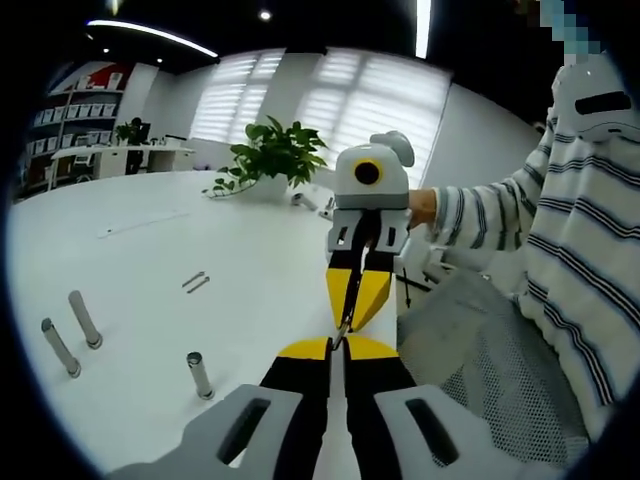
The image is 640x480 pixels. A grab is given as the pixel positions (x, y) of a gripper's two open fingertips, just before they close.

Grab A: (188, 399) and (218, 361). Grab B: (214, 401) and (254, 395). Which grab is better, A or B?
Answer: A

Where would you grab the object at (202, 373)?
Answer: [[181, 379], [218, 375]]

